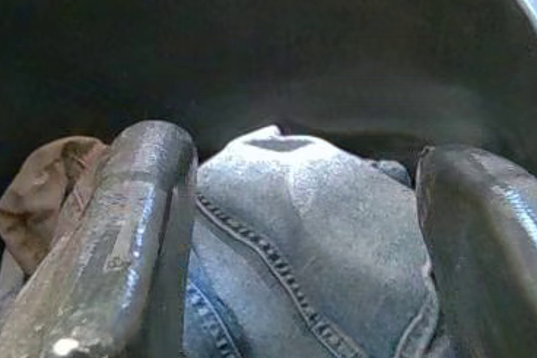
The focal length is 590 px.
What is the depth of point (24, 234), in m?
0.34
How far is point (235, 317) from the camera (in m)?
0.31
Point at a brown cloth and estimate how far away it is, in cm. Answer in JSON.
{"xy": [38, 209], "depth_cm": 33.9}
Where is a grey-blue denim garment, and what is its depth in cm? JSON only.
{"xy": [311, 309], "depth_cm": 32.6}
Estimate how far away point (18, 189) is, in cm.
33.9
